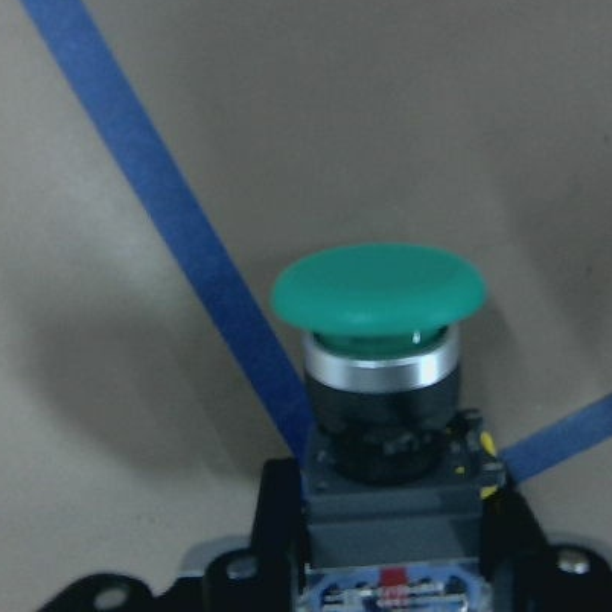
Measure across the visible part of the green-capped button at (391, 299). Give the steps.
Physical size ≈ 4.1 cm
Edges: (273, 299), (484, 299)
Size in pixels = 484 - 273 = 211 px
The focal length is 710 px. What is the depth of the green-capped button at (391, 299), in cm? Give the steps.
Depth = focal length * physical size / size in pixels = 710 * 4.1 / 211 = 13.8 cm
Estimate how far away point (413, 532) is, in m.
0.130
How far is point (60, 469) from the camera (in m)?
0.169
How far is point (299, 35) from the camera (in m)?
0.153
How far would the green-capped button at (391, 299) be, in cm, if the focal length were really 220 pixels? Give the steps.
Depth = focal length * physical size / size in pixels = 220 * 4.1 / 211 = 4.3 cm
